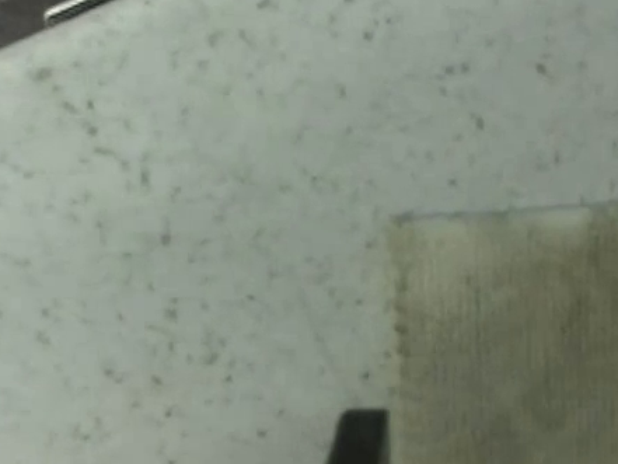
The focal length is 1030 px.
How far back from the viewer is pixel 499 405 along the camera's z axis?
0.742 feet

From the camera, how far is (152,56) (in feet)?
0.68

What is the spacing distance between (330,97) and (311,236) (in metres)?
0.03

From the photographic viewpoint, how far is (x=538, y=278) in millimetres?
221

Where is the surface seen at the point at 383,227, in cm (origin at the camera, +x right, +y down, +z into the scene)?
(1.6, -0.1, 21.8)

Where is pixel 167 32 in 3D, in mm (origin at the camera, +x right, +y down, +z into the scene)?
(-26, -38, 207)

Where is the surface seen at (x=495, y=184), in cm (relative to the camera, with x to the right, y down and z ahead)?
(4.0, -1.0, 21.7)

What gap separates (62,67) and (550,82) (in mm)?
97

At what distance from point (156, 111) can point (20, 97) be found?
2.5cm

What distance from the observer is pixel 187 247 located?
0.22m

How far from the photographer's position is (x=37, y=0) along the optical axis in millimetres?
1085

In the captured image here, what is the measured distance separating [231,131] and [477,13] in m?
0.06

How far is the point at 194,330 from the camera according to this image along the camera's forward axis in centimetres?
21.9

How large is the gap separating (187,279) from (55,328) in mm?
28

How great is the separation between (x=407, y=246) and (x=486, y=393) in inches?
1.53

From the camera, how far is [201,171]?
0.21 meters

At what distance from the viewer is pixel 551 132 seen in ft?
0.71

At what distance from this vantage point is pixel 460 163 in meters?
0.22
